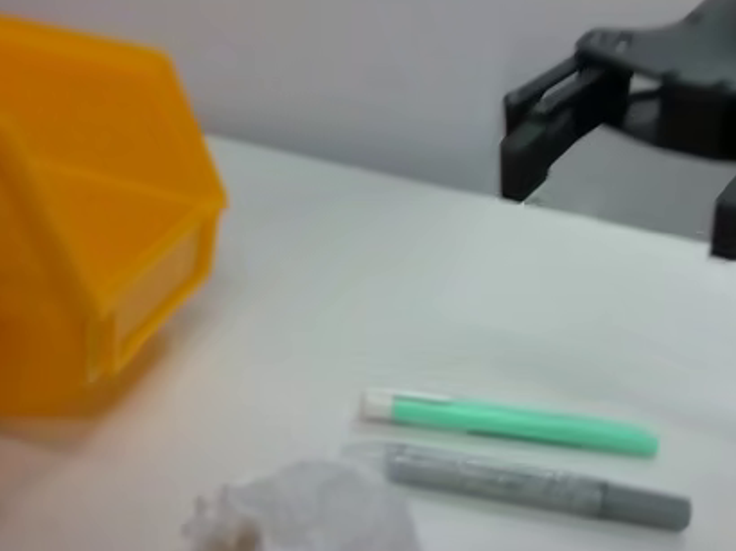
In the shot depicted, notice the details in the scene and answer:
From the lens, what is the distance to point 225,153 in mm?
747

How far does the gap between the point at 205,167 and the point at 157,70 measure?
4.5 centimetres

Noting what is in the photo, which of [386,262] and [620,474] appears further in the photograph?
[386,262]

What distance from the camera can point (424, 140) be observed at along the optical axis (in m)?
0.799

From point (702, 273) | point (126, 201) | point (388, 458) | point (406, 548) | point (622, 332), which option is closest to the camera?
point (406, 548)

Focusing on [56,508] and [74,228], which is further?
[74,228]

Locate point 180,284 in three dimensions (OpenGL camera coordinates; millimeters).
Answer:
(-79, -4, -461)

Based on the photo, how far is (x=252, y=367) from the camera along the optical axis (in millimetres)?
472

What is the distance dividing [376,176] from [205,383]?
0.331 m

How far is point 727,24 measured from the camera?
1.339 ft

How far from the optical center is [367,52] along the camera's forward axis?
78.2cm

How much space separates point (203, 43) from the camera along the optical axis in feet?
2.608

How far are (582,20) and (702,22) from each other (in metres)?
2.182

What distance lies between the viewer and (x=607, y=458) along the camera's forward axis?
0.451 meters

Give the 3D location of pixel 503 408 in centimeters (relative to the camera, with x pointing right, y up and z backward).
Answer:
(5.6, -5.5, -45.2)

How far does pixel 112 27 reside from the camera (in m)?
0.800

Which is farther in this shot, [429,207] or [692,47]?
[429,207]

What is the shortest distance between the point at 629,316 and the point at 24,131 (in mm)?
325

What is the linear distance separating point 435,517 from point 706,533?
105 millimetres

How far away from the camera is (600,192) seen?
2.761 meters

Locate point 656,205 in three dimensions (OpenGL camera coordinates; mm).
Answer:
(713, 173, -2750)

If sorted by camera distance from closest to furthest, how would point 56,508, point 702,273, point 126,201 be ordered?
1. point 56,508
2. point 126,201
3. point 702,273

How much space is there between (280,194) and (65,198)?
215 millimetres
